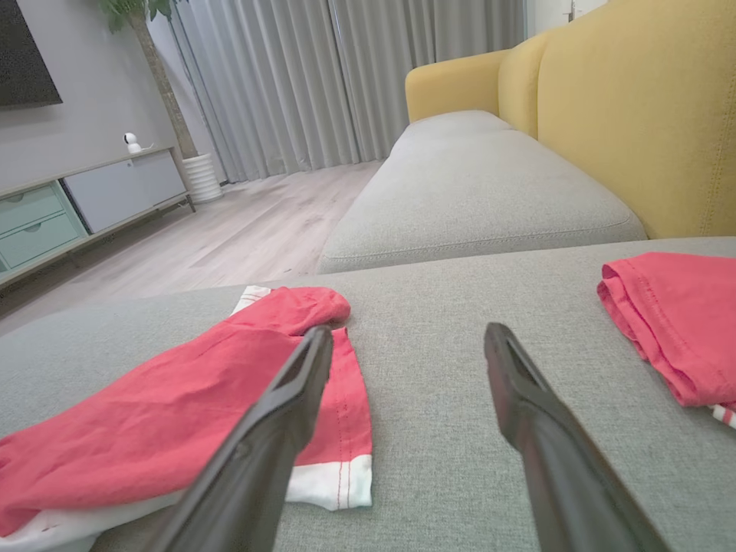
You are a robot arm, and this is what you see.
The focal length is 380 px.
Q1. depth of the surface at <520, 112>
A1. 5.3 ft

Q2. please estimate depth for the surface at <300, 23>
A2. 11.1 ft

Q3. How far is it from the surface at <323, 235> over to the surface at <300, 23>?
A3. 8.1 ft

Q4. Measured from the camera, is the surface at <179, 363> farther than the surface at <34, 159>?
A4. No

